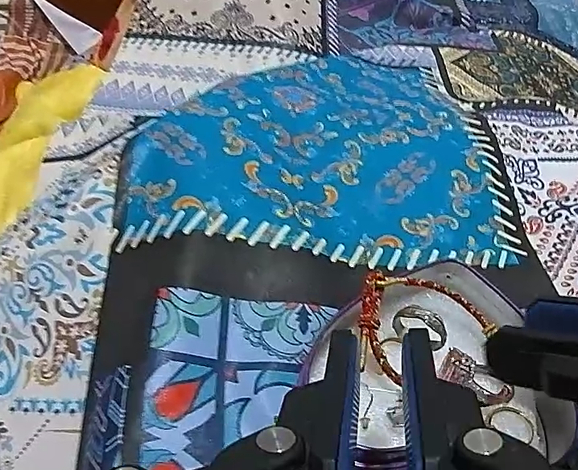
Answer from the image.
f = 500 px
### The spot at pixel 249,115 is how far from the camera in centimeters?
28.6 centimetres

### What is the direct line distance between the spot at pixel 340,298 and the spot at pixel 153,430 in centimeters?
10.1 centimetres

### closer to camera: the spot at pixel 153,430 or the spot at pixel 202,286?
The spot at pixel 153,430

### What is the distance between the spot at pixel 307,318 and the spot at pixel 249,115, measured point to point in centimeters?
13.4 centimetres

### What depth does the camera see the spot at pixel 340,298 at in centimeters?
22.1 centimetres

